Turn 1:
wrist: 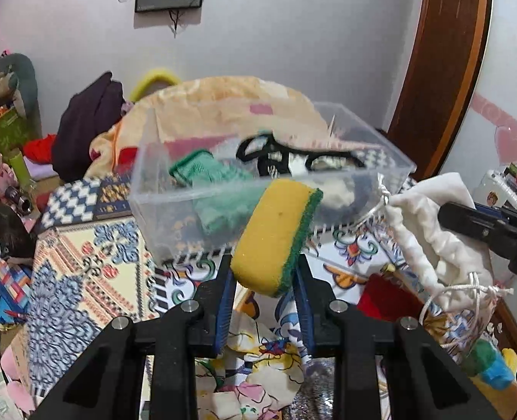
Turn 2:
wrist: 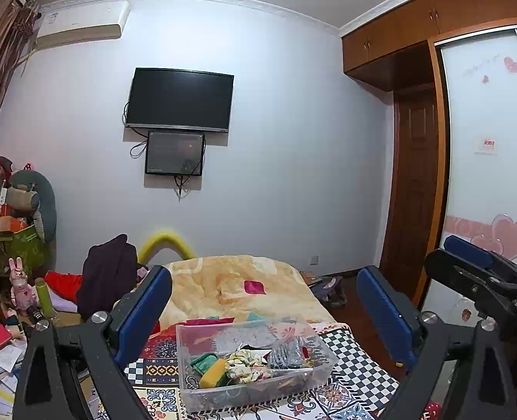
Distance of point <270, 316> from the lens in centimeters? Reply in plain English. It's about 73.8 centimetres away.
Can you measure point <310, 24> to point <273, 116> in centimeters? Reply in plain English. Just about 111.8 centimetres.
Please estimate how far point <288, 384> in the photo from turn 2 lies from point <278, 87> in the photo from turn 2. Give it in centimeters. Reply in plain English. roughly 190.9 centimetres
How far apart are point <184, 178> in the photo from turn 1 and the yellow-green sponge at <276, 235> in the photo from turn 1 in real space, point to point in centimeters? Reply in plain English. Looks like 15.4 centimetres.
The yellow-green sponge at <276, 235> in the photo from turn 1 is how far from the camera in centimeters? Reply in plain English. It's 11.2 centimetres away.
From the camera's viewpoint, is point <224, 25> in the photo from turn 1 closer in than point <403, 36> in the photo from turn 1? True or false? true
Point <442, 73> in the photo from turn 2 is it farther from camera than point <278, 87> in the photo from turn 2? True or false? false
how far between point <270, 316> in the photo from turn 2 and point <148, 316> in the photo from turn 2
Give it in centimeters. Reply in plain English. Just about 71.8 centimetres.
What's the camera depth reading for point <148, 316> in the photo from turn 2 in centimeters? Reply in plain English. I'd say 9.5 centimetres.
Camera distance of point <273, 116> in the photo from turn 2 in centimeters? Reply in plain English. I'd say 174.9 centimetres.
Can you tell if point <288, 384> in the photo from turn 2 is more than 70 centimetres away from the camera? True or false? false
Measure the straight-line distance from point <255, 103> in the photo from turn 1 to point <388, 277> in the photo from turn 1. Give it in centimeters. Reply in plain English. Looks like 24.7 centimetres.
